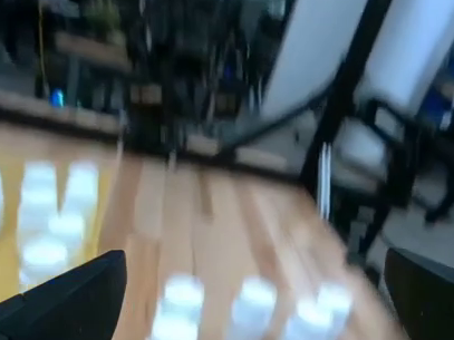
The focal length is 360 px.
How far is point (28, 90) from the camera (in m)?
3.164
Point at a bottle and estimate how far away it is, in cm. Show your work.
Position in the image: (254, 303)
Edges: (231, 313), (269, 324)
Span in pixels = √((269 − 231)² + (324 − 313)²) = 40 px
Actual span ≈ 3.6 cm
Distance from the camera = focal length × actual span / span in pixels = 360 × 3.6 / 40 = 32.4 cm
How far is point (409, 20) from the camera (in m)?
3.440
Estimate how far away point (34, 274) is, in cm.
29.0
